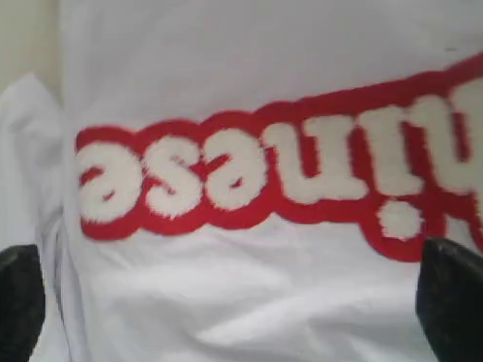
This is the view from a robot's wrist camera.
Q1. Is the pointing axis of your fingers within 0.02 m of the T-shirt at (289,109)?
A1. No.

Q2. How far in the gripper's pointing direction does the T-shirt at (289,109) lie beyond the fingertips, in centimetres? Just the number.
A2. 14.8

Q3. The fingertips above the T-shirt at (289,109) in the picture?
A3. No.

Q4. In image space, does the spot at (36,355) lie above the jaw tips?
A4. No.

